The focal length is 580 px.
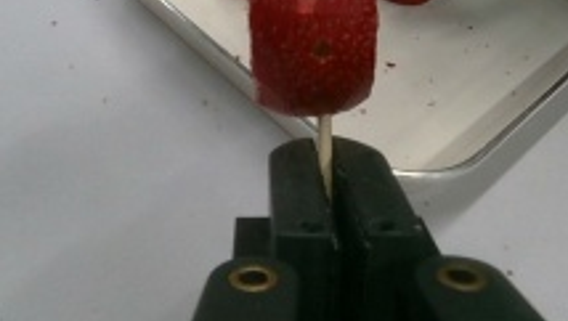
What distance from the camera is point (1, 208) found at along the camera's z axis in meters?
0.148

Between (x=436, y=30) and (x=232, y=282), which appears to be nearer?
(x=232, y=282)

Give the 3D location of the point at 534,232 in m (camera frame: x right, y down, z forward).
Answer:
(0.071, 0.020, 0.166)

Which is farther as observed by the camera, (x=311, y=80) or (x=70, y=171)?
(x=70, y=171)

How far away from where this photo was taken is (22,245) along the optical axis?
0.143m

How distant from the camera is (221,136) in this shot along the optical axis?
171mm

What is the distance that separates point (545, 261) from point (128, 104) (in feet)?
0.419

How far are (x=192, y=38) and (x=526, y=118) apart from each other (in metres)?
0.101

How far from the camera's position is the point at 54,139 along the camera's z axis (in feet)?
0.535

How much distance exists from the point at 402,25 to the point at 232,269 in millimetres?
159

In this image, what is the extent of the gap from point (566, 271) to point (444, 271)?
108mm

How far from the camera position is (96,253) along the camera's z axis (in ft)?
0.472

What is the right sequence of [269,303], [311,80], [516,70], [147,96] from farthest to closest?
[516,70] → [147,96] → [311,80] → [269,303]

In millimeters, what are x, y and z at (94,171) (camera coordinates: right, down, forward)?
(-53, 3, 158)

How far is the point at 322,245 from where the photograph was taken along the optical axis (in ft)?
0.250

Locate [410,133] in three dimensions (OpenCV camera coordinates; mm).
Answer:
(38, -8, 179)

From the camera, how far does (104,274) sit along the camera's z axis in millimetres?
141

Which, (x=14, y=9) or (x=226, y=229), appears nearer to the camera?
(x=226, y=229)

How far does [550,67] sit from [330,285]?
163mm

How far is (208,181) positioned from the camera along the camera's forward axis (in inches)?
6.35

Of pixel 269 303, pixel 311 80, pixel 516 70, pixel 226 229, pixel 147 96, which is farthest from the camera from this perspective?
pixel 516 70

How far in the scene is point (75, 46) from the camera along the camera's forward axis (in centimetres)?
18.6

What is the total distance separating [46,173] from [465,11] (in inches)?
6.26
